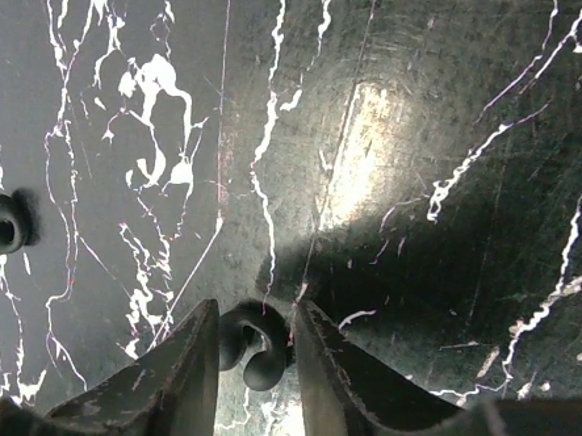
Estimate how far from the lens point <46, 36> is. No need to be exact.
18 centimeters
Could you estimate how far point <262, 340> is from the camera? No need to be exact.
16 centimeters
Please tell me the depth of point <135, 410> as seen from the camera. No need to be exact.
7 centimeters
